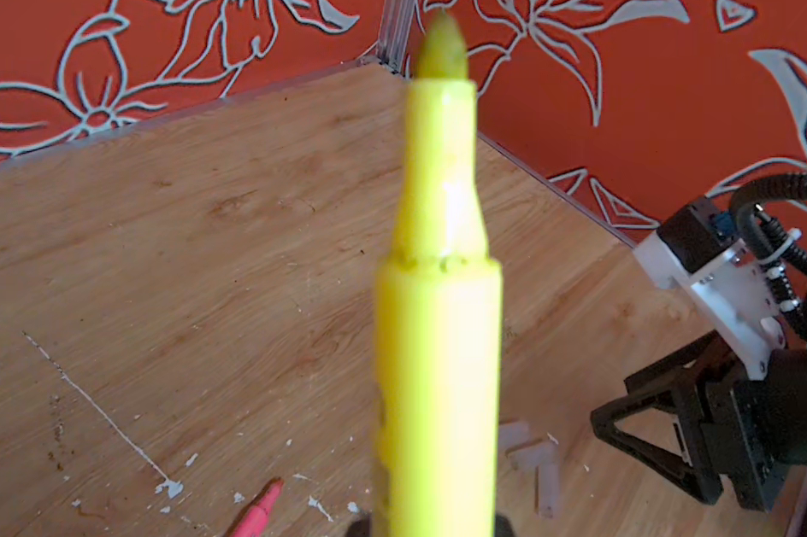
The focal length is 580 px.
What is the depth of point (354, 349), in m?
0.51
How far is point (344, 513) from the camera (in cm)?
40.8
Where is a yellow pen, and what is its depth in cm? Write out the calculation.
Pixel: (439, 275)
Endpoints: (379, 384), (497, 386)
Span in the image = sqrt((497 - 379)^2 + (386 - 384)^2) = 118 px
Actual span ≈ 1.3 cm
Depth = focal length * actual span / span in the image = 580 * 1.3 / 118 = 6.4 cm
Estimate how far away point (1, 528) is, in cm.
35.4
